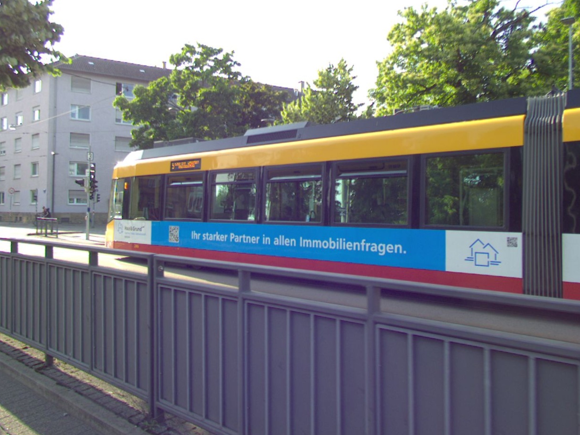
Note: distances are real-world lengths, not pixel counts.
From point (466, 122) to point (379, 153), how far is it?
1.55 m

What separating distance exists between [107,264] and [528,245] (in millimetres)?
10786

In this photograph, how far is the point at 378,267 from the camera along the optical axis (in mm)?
8620

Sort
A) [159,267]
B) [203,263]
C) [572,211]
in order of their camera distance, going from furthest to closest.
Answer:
[159,267] > [203,263] > [572,211]

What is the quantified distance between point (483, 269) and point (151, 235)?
8588 mm

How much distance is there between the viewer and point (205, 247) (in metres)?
11.5

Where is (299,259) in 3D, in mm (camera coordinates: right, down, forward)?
(181, 819, 9729)

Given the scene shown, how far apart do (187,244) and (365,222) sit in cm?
501

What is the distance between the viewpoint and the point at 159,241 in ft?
41.3

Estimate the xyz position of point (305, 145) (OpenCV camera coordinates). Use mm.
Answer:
(301, -1434, 9718)

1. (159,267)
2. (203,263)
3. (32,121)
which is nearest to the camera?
(203,263)

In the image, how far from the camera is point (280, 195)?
13408 mm

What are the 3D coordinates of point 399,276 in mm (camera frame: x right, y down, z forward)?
(1853, 975, 8363)

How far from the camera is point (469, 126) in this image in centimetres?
773

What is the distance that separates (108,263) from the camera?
45.3ft

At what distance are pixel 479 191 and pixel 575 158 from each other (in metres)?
1.45

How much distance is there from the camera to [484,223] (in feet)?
25.3

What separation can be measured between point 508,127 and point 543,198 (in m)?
1.14

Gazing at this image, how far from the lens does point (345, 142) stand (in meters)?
9.15

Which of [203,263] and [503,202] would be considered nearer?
[503,202]

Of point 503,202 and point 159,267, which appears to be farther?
point 159,267

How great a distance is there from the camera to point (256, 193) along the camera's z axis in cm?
1050

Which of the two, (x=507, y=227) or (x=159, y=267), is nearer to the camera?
(x=507, y=227)
